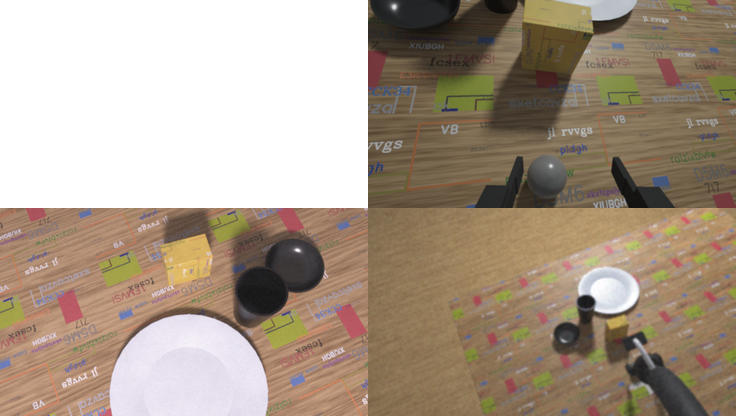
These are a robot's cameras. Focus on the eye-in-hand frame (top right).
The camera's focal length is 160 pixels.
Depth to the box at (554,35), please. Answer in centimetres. Around 17.0 cm.
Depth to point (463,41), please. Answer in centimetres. Around 22.6 cm.
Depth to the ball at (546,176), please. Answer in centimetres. Around 14.4 cm.
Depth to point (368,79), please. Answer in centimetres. Around 18.5 cm.
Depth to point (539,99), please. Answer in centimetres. Around 21.3 cm.
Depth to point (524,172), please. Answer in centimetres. Around 17.8 cm.
